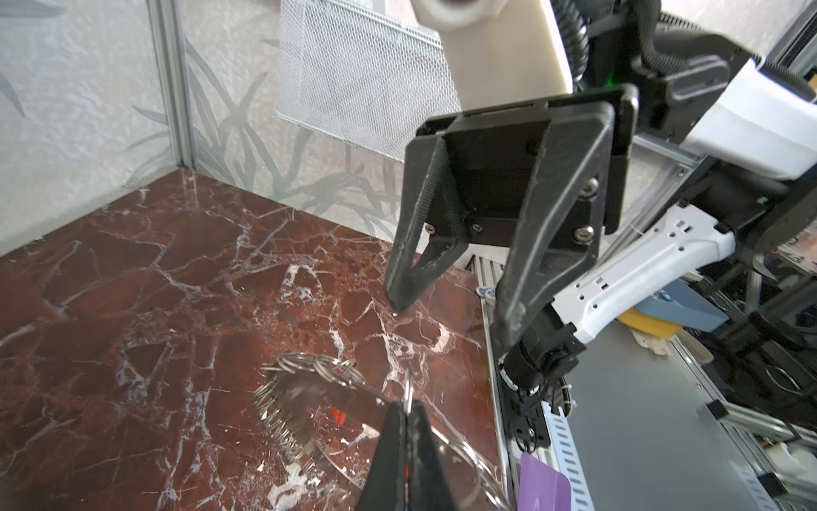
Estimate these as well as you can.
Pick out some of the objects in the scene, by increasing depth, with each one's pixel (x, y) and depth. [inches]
- purple plastic object: [542, 487], 14.3 in
- white mesh panel: [351, 73], 21.2 in

